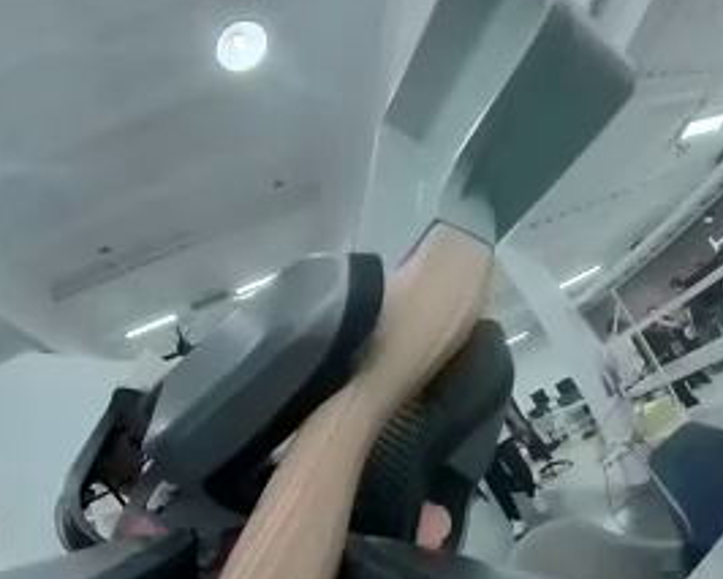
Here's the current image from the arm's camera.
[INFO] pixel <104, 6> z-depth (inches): 110
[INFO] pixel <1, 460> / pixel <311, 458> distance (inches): 191
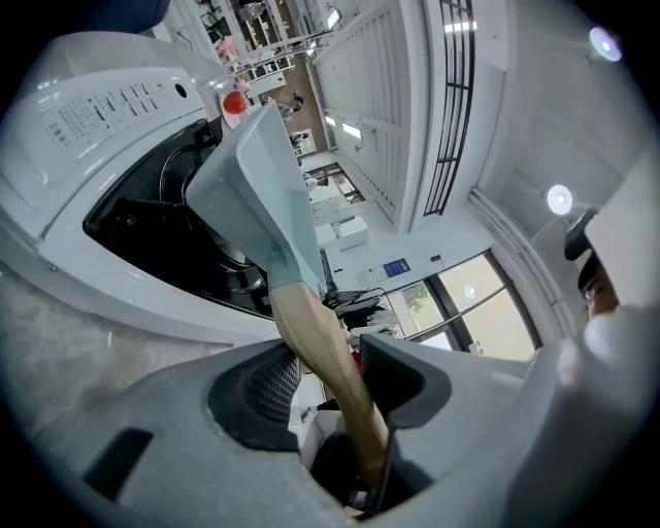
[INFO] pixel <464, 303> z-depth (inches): 88
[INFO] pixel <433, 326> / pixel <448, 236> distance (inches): 73
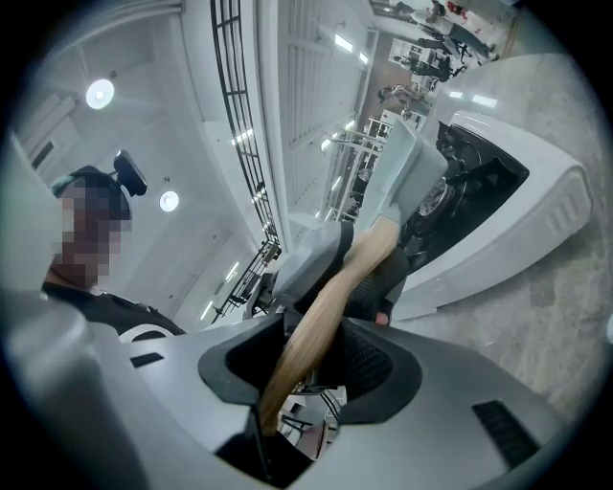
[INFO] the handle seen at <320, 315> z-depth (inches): 3
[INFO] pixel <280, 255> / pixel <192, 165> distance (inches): 149
